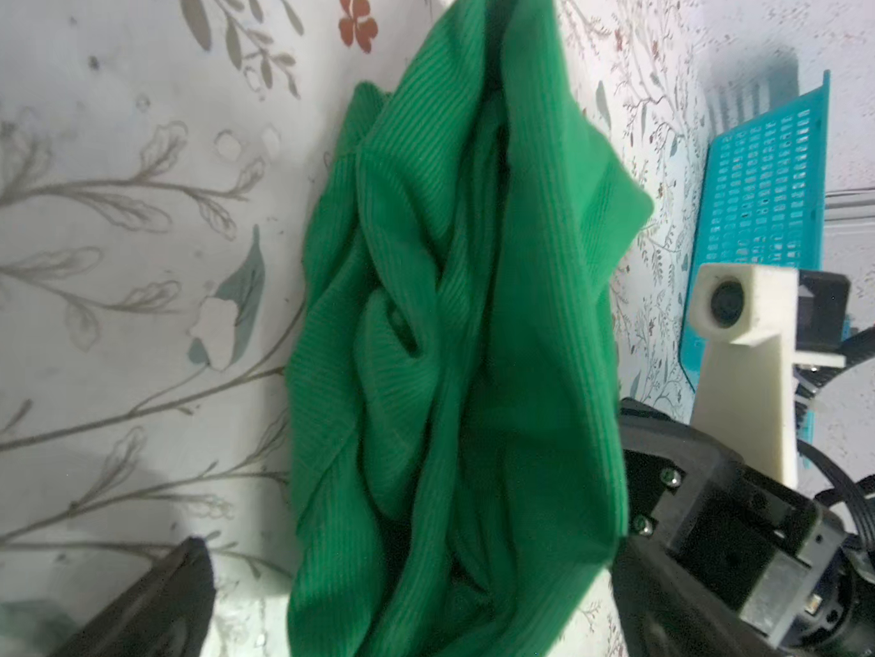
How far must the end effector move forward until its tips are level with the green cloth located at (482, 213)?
Roughly 5.4 centimetres ahead of the tips.
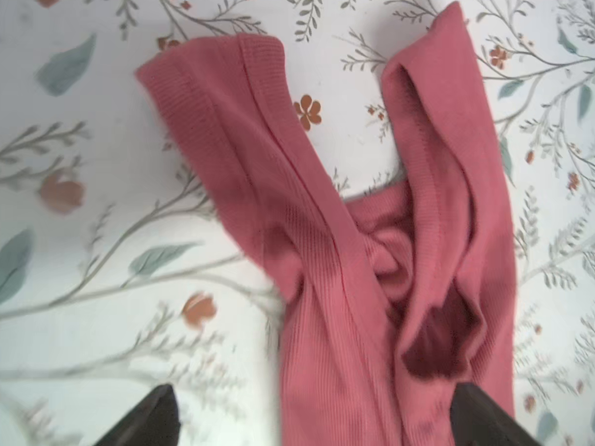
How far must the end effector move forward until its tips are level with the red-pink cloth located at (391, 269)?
Roughly 8.7 centimetres ahead of the tips.
